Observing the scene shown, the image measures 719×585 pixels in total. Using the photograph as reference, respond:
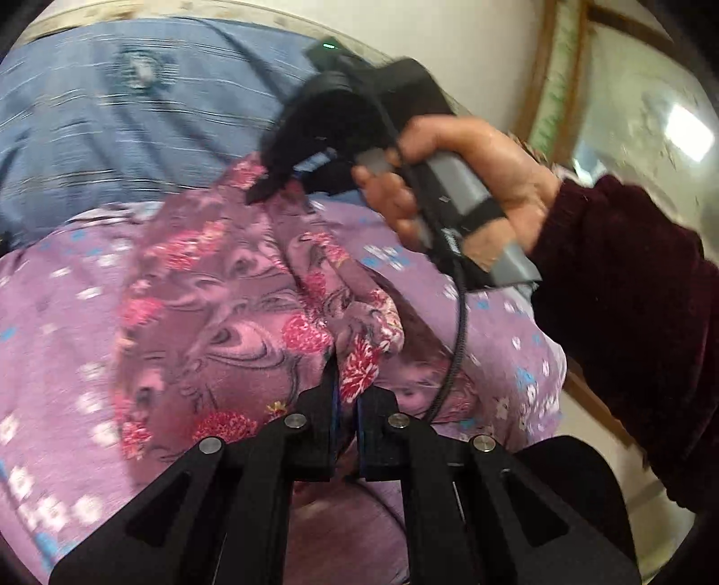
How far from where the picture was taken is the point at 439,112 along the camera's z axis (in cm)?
12.8

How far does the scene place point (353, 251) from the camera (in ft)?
1.421

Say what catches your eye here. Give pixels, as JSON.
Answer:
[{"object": "dark maroon sleeve", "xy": [629, 292]}]

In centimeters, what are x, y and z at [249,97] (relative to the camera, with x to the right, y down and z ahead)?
(-18.0, -36.7, 40.0)

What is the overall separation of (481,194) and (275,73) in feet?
1.700

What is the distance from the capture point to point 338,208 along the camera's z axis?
1.707 ft

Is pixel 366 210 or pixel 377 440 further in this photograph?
pixel 366 210

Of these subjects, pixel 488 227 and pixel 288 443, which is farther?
pixel 488 227

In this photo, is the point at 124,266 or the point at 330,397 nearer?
the point at 330,397

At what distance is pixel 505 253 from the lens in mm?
113

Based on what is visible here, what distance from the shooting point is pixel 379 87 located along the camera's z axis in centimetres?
11.5

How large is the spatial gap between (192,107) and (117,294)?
35.3cm

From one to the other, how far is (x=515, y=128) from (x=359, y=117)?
1.900 metres

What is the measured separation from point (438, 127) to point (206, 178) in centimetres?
41.7

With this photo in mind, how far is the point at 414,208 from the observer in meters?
0.137

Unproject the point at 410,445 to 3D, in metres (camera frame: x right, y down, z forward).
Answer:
(0.018, 0.041, 0.066)

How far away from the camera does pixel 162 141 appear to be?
13.09 inches

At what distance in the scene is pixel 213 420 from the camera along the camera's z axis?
0.101 m
